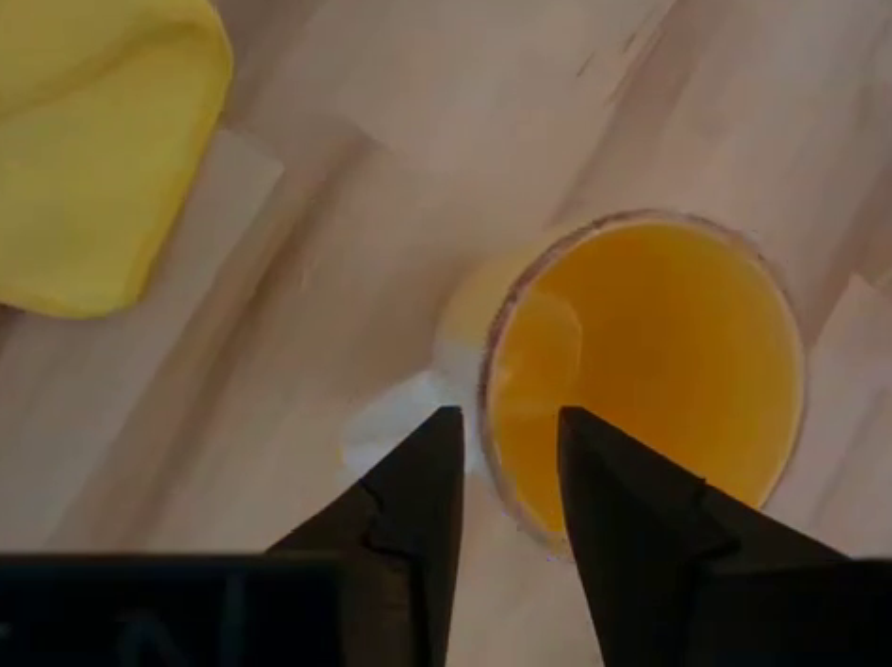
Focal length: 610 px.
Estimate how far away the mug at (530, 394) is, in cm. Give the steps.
Real span ≈ 15.1 cm
Opposite edges: (346, 436), (798, 335)
Apparent span = √((798 - 346)² + (436 - 335)²) = 463 px
Depth = focal length × real span / apparent span = 610 × 15.1 / 463 = 19.9 cm
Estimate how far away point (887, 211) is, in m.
0.28
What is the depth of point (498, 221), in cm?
23.3
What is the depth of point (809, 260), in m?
0.27
